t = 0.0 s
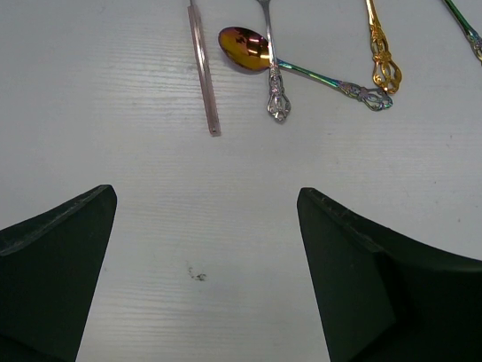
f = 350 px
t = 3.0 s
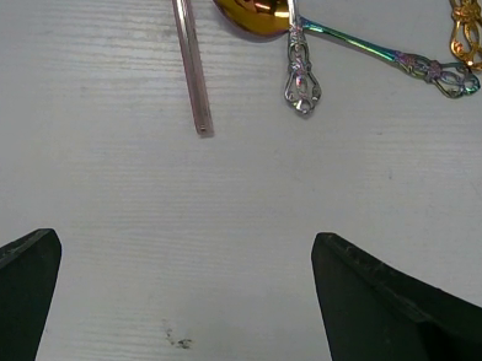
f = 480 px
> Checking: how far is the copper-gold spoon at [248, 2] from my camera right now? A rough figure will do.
Approx. 26 centimetres
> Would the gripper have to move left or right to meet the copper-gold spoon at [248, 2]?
Right
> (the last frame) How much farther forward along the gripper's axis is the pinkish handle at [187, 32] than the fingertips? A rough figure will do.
Approx. 16 centimetres
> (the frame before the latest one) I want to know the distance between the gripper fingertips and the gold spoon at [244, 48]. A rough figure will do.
Approx. 18 centimetres
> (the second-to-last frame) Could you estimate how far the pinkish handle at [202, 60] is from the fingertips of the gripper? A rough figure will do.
Approx. 19 centimetres
